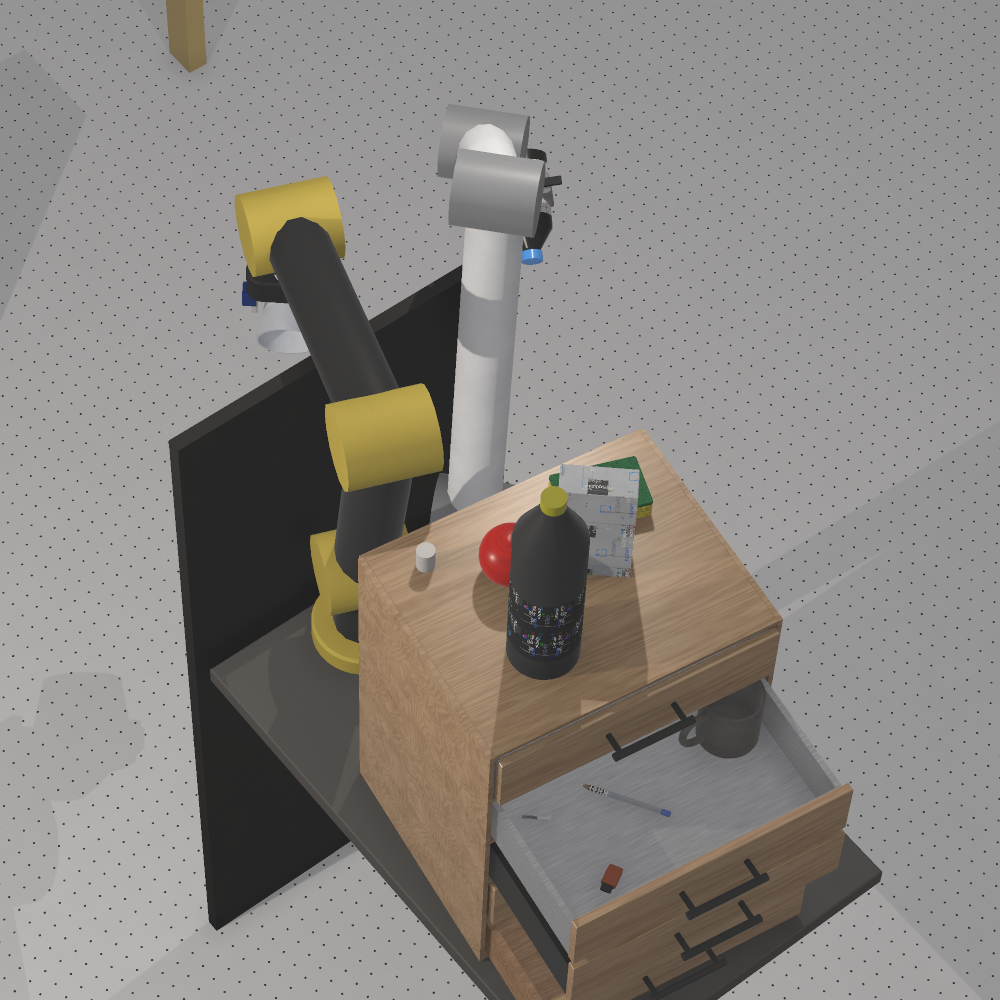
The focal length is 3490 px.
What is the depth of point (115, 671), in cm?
556.7
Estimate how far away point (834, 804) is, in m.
4.14
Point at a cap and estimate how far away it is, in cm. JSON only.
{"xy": [425, 557], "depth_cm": 414.6}
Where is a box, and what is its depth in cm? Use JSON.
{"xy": [604, 513], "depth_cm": 407.0}
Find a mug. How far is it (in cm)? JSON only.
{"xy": [729, 723], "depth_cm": 419.5}
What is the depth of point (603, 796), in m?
4.23
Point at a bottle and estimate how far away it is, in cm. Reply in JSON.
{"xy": [547, 588], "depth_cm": 393.1}
